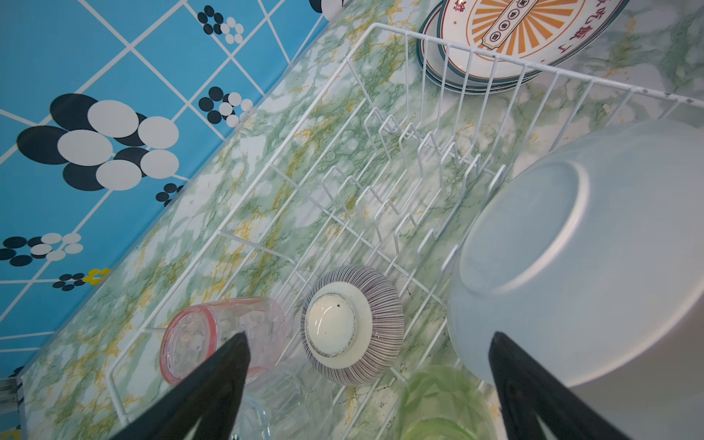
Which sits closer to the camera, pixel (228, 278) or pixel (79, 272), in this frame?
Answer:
Pixel (228, 278).
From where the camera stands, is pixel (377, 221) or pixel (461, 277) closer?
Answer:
Pixel (461, 277).
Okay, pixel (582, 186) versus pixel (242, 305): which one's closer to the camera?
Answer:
Pixel (582, 186).
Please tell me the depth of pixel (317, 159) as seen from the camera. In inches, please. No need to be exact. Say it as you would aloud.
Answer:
Fifteen inches.
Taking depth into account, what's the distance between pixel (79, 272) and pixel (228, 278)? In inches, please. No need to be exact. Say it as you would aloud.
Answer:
Thirteen inches.
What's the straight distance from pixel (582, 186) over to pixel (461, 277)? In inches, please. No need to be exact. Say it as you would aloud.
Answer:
Four inches.
